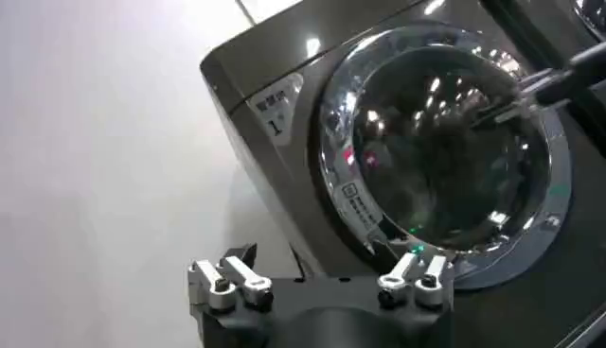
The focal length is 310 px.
Say the depth of the point at (380, 24). -> 69.2 centimeters
Where along the depth axis is the point at (381, 253), counting from the camera? -> 58.4 centimeters
Can you tell me whether the point at (433, 161) or the point at (559, 46) is closer to the camera? -> the point at (433, 161)
What depth would a depth sensor at the camera report for the point at (305, 205)? -> 62.2 centimeters
Depth reading at the point at (557, 34)? -> 77.6 centimeters
